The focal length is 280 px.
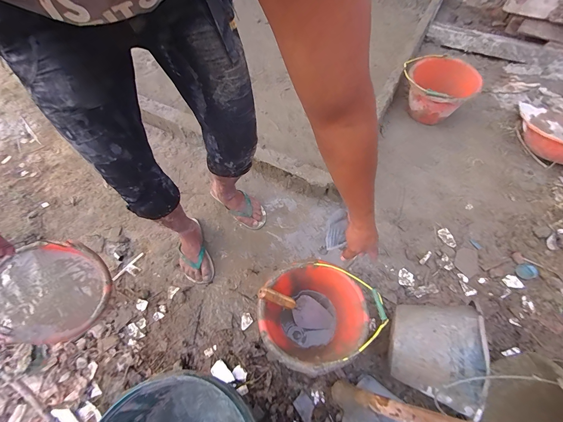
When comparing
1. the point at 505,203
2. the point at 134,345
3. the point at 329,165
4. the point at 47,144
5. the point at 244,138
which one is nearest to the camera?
the point at 329,165

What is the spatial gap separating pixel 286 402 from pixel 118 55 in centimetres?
94.6

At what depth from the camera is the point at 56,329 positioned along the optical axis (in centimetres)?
57.6

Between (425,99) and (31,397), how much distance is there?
171.8 centimetres

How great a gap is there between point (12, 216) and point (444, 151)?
1.858 m

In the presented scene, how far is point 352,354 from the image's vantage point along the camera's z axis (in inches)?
26.77

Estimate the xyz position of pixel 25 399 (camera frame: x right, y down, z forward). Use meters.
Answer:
(-0.745, 0.550, 0.802)

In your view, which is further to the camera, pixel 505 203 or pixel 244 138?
pixel 505 203

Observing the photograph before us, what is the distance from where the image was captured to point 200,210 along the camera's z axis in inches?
43.93

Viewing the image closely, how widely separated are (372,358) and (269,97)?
4.055 feet

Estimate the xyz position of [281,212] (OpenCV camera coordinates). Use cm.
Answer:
(0.1, 0.4, 109.8)

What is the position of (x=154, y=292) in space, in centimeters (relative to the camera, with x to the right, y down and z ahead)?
(-44.6, 28.6, 97.0)

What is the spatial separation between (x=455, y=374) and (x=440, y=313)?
0.442 ft

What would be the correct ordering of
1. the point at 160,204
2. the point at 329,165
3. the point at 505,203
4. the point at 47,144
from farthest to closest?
the point at 47,144, the point at 505,203, the point at 160,204, the point at 329,165

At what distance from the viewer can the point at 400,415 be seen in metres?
0.515

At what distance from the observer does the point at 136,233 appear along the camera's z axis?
1.089 meters

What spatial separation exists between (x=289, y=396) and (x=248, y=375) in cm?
13.2

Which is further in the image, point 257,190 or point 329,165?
point 257,190

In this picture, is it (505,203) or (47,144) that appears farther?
(47,144)

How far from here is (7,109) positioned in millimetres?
1445

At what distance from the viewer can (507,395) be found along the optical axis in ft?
2.423

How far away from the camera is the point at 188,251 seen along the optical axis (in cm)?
97.8

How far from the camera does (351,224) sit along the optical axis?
0.548 meters
